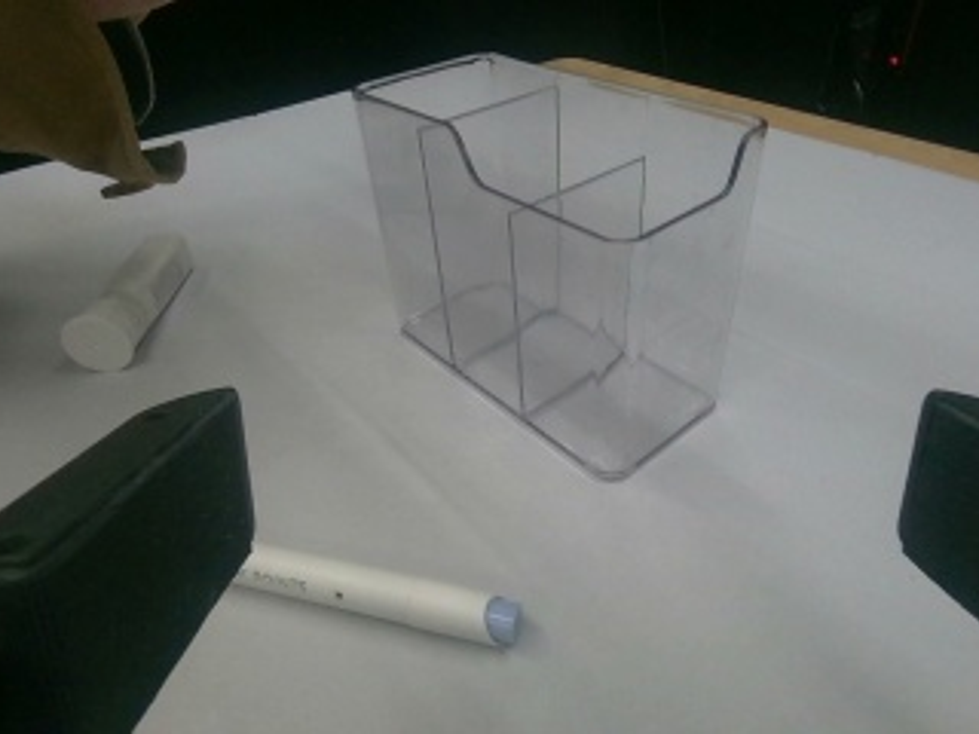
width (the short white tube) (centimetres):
2.5
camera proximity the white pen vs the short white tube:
white pen
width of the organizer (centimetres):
12.9
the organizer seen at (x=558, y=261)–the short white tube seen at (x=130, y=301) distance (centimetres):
20.4
